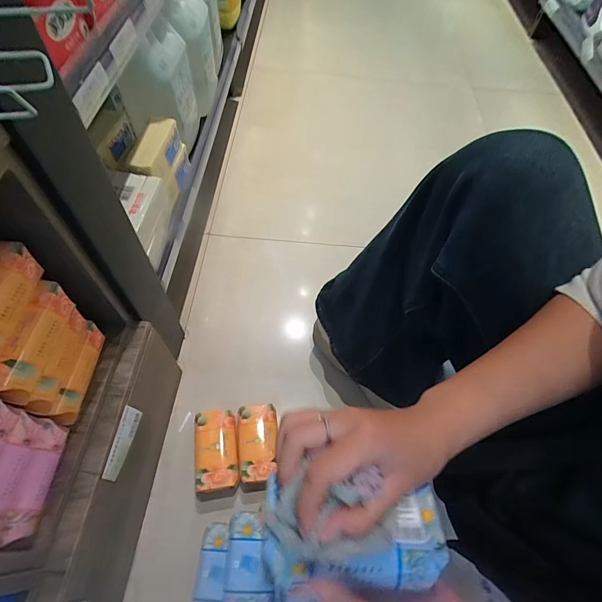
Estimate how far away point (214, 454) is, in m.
0.593
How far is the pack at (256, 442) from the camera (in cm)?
63.1
